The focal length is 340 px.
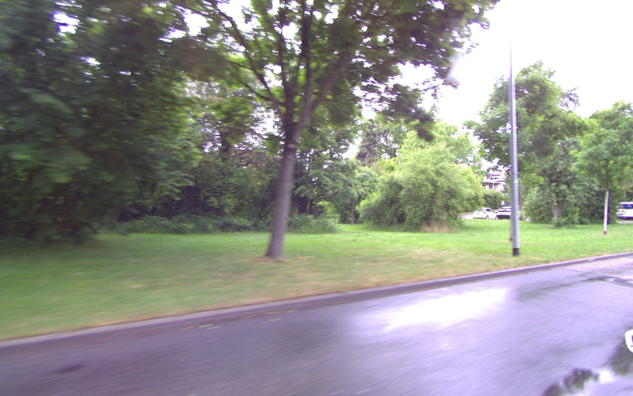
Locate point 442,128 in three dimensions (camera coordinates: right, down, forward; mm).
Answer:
(13688, -7190, 36887)

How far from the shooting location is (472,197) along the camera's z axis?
2570cm

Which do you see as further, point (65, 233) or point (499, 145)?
point (499, 145)

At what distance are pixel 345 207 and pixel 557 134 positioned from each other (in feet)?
73.6

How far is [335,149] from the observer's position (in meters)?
21.3

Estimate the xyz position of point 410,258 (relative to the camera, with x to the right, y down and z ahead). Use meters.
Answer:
(2.30, 1.42, 8.27)

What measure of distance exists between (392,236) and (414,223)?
26.7 ft

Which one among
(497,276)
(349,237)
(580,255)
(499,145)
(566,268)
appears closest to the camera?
(497,276)

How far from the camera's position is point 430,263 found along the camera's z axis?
7.43 metres

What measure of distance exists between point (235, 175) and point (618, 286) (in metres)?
15.7

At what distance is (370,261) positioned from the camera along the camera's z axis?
789 centimetres

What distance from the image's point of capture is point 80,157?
659cm

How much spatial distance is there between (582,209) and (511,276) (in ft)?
91.7

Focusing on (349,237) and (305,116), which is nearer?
(305,116)

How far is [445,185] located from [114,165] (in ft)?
63.1

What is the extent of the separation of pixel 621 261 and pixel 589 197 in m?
24.2

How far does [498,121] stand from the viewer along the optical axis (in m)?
12.4

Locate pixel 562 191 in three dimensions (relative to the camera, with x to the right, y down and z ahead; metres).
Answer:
(16.70, -0.39, 23.18)

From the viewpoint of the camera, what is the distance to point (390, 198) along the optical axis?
23986 mm

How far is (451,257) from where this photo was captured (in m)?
8.49

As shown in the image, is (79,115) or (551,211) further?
(551,211)

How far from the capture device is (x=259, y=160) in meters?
19.8

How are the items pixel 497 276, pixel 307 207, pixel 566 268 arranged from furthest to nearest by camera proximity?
pixel 307 207
pixel 566 268
pixel 497 276
